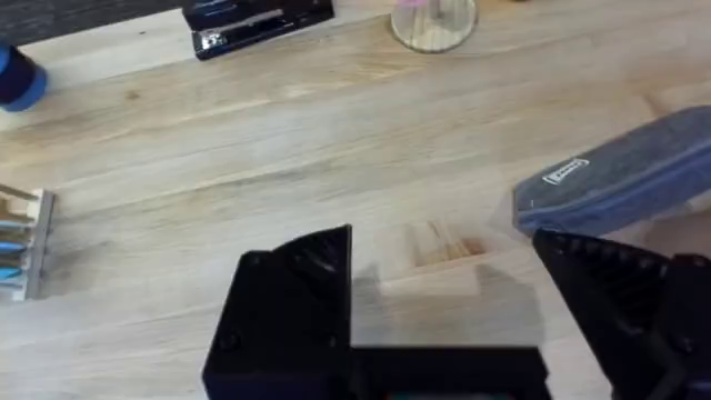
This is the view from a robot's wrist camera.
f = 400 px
**From where this photo was taken, how far away is the bag located at 622,177? Don't use digits.**
thirty-three centimetres

**What's the depth of the spot at 184,132 in this frame? Don't use digits.**
fifty centimetres

**Say how far the spot at 330,25 is from the spot at 446,72. Don't use digits.**
sixteen centimetres

**Would you say the spot at 231,145 lies more than 89 centimetres from where the camera is? (yes/no)**
no

**Find the depth of the spot at 449,248. Don't use digits.**
forty-two centimetres

**What distance is the spot at 506,27 from the camera at? Don't use digits.**
forty-nine centimetres

**The spot at 602,48 is less than 100 centimetres from camera, true? (yes/no)**
yes

**What's the camera's distance to the spot at 330,25? Don't use digits.**
fifty-two centimetres

